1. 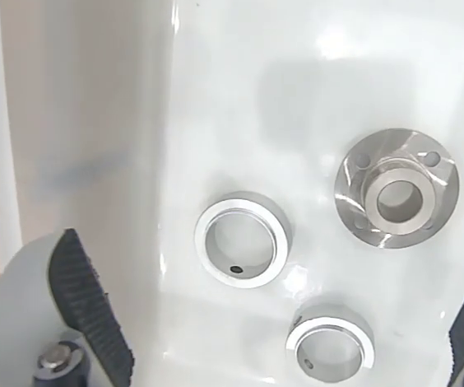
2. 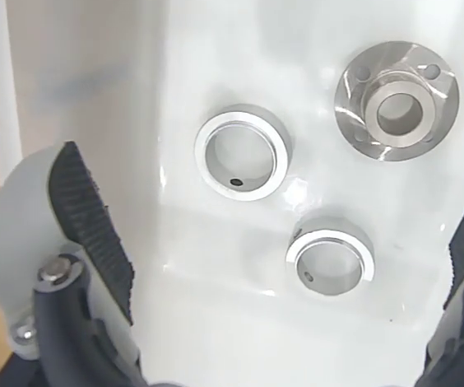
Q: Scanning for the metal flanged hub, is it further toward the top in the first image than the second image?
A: no
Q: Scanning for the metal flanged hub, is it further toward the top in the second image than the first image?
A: yes
